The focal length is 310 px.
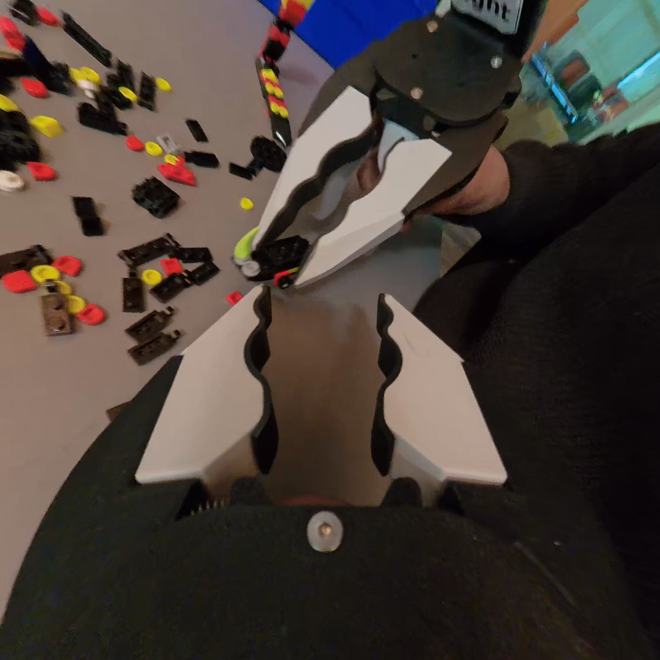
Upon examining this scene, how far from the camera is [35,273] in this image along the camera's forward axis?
4.81 inches

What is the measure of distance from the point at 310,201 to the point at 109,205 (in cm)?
10.6

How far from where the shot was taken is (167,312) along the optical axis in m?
0.144

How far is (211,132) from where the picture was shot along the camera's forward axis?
8.39 inches

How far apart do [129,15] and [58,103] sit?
0.379ft

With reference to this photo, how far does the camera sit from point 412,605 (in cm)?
4.3

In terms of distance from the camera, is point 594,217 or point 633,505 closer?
point 633,505

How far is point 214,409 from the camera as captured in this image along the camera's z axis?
0.077m

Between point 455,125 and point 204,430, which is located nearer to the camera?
point 204,430

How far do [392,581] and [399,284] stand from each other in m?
0.258

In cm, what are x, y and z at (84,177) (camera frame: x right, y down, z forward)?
(-12.2, -7.6, 15.0)

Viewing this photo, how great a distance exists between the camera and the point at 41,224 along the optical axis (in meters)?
0.132

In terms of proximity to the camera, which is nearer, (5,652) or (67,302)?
(5,652)

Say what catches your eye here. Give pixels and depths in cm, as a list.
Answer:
- blue box (345, 8): 32.6 cm
- table (186, 16): 24.5 cm

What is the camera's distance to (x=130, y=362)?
0.437 ft

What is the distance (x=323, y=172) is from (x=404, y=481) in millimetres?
155

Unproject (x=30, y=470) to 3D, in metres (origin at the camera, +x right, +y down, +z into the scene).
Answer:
(-0.101, 0.047, 0.104)

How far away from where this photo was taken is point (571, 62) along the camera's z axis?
4.332 metres
